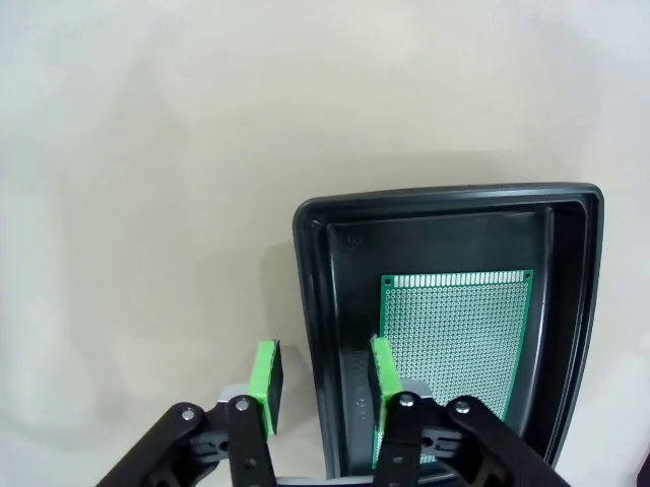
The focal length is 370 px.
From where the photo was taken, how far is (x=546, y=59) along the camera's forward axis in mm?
144

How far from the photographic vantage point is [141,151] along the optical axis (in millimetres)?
150

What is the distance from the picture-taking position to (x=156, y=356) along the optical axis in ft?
0.56

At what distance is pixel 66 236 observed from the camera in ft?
0.52

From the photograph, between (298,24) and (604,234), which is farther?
(604,234)

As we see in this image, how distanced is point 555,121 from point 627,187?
67mm

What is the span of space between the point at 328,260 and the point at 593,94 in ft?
0.56

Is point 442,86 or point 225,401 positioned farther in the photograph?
point 442,86

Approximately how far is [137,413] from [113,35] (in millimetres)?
207

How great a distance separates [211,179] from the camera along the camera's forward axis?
0.15 metres

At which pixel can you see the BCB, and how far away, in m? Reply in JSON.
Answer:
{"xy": [457, 325], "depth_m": 0.170}

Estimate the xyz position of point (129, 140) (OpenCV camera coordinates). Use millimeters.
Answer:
(-92, -50, 149)

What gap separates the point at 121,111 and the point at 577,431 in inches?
13.50

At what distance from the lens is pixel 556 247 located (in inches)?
6.22

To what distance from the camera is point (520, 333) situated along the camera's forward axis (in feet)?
0.56

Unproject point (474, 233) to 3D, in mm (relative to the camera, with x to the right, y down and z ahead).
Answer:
(70, -7, 161)

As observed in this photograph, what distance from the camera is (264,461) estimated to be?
3.53 inches

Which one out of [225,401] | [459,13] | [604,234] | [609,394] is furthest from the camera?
[609,394]
